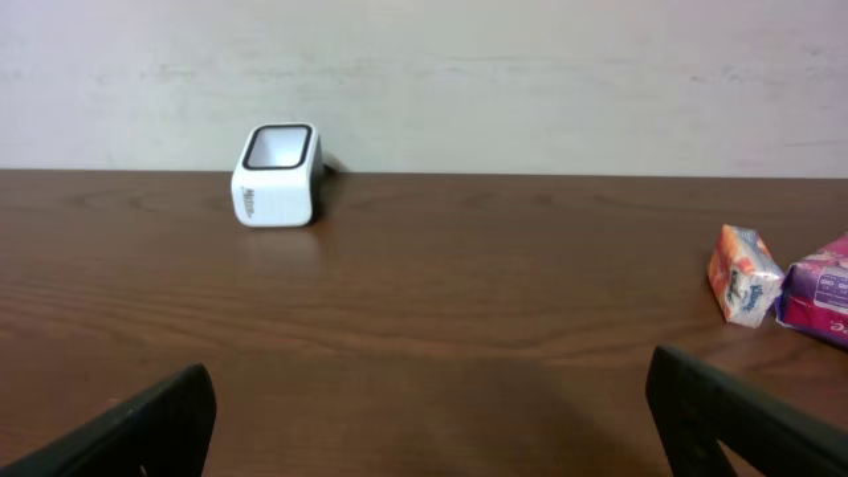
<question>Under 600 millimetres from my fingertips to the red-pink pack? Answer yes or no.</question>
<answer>Yes.</answer>
